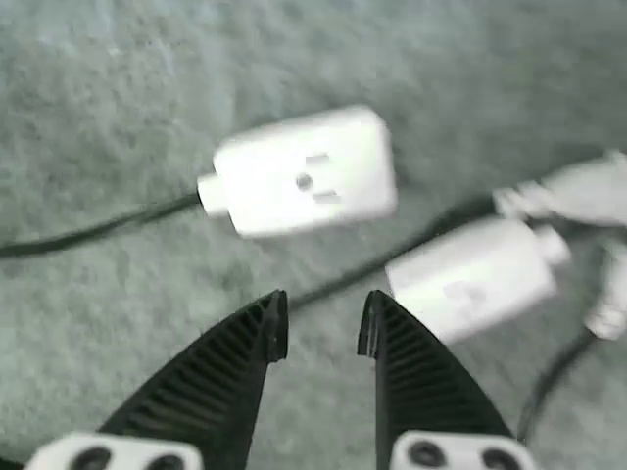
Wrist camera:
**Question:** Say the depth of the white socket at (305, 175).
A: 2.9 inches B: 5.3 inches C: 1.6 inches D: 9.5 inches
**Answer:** B

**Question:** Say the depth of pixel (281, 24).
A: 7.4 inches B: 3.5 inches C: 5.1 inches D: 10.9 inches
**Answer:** C

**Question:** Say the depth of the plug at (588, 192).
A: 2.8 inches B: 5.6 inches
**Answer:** B

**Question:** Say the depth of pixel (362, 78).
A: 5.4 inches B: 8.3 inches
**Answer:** A

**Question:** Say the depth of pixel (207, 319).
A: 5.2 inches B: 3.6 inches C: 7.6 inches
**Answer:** C

